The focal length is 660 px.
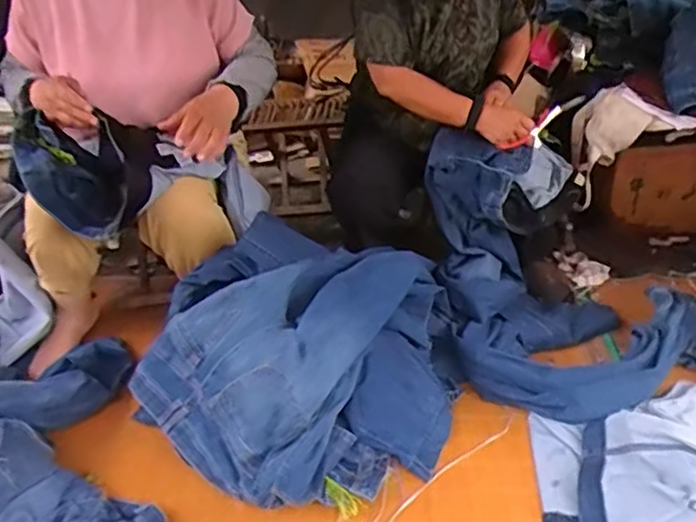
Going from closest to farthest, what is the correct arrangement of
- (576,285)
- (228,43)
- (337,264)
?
(337,264) < (228,43) < (576,285)

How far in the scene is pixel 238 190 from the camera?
1.434 m

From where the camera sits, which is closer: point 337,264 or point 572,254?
point 337,264

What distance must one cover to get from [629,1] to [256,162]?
138.4 centimetres

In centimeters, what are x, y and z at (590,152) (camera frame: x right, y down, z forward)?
(61.4, -27.6, 166.2)

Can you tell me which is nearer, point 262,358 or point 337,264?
point 262,358

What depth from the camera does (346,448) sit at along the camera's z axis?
1129 mm

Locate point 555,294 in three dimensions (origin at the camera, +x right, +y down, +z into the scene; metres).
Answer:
(0.516, 0.083, 1.631)

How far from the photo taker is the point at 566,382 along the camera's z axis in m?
1.227

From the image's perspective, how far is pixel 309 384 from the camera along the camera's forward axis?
1.096 m

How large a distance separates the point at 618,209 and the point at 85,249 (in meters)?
1.445

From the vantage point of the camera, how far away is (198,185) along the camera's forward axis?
1331mm

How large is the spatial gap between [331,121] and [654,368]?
4.086 feet

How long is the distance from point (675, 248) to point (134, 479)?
1.601 m

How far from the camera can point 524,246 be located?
156.1 cm

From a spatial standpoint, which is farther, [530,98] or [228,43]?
[530,98]

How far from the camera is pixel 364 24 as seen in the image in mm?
1456

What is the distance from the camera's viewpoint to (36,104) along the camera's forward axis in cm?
130.1

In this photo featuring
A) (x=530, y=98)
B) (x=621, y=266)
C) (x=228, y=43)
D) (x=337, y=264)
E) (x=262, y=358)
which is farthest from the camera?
(x=530, y=98)

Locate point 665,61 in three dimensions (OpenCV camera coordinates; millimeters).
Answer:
(762, -480, 1575)

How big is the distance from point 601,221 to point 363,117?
2.723 feet

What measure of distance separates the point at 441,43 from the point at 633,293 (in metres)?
0.768

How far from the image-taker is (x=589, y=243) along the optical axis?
1964mm
